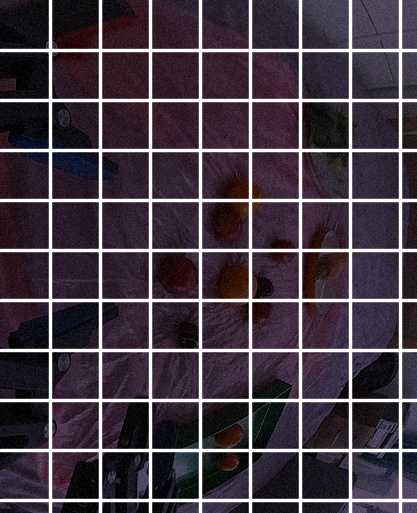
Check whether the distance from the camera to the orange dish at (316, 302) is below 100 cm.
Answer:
yes
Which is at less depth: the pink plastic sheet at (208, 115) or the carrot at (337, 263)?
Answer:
the pink plastic sheet
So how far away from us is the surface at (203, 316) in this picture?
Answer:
26.2 cm
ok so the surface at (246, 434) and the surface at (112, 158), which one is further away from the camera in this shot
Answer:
the surface at (246, 434)
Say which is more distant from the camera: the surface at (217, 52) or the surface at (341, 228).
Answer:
the surface at (341, 228)
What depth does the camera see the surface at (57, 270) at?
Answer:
15.7 cm
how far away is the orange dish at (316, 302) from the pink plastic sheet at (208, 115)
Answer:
39.1 cm
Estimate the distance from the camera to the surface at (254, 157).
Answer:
27.8 cm
